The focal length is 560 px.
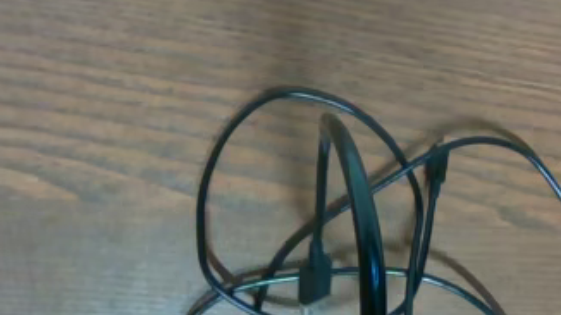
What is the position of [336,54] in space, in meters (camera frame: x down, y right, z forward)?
(-0.061, 0.034, 0.337)

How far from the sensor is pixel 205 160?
1.071 ft

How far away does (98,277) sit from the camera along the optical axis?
0.317 meters

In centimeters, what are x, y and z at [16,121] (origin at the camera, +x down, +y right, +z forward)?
(-1.8, -13.8, 32.5)

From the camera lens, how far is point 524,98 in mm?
339

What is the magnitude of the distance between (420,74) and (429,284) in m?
0.128

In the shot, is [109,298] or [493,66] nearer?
[109,298]

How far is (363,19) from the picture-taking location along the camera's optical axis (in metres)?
0.340

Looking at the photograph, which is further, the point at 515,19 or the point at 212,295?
the point at 515,19

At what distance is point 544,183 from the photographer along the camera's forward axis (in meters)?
0.333

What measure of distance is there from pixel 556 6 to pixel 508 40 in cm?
4.3

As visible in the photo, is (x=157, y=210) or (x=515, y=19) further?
(x=515, y=19)

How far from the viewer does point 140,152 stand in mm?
326

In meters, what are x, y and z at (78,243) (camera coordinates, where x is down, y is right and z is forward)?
(0.047, -0.107, 0.318)

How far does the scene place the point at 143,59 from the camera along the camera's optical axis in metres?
0.332

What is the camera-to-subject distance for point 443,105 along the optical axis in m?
0.336

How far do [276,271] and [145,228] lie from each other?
0.075 metres

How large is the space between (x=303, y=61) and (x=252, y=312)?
14.7 cm

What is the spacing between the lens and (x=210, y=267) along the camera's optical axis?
31.9 centimetres

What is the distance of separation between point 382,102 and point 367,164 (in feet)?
0.128

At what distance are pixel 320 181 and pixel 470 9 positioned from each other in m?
0.145
